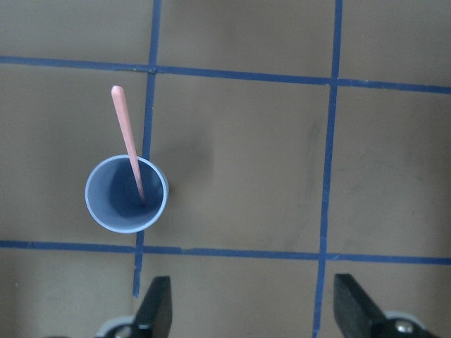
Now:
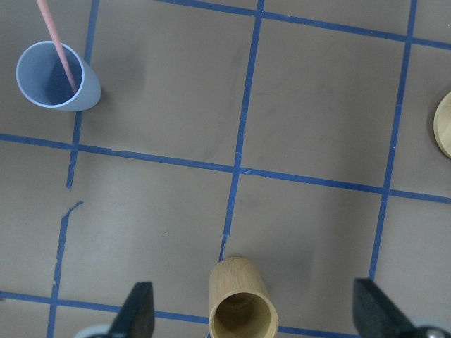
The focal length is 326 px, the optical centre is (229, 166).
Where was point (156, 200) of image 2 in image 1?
[236, 299]
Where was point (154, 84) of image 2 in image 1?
[223, 170]
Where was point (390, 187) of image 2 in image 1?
out of view
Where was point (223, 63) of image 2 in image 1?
[298, 140]
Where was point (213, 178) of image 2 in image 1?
[297, 269]
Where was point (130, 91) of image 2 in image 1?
[196, 181]
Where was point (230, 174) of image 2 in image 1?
[316, 262]
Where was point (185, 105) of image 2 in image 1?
[260, 190]
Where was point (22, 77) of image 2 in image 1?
[90, 197]
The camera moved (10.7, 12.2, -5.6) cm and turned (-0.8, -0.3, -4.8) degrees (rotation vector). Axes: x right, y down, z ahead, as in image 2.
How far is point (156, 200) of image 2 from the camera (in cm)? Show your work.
Match in image 1: (236, 299)
Lens distortion: small
Corrected for the turn = (236, 299) rotated by (0.8, 0.3, 4.8) degrees = (227, 294)
Parallax in y = 294 - 200 = 94 px
Pixels from centre = 294 - 166 = 128 px
Depth = (focal length * move down - pixels from centre * move ahead) / parallax = (326 * 12.2 - 128 * (-5.6)) / 94 = (3977.2 - (-716.8)) / 94 = 4694 / 94 = 49.9 cm
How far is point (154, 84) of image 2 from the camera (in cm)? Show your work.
Match in image 1: (223, 170)
Lens distortion: small
Corrected for the turn = (223, 170) rotated by (0.8, 0.3, 4.8) degrees = (225, 165)
Parallax in y = 165 - 84 = 81 px
Pixels from centre = 165 - 166 = -1 px
Depth = (focal length * move down - pixels from centre * move ahead) / parallax = (326 * 12.2 - (-1) * (-5.6)) / 81 = (3977.2 - 5.6) / 81 = 3971.6 / 81 = 49.0 cm
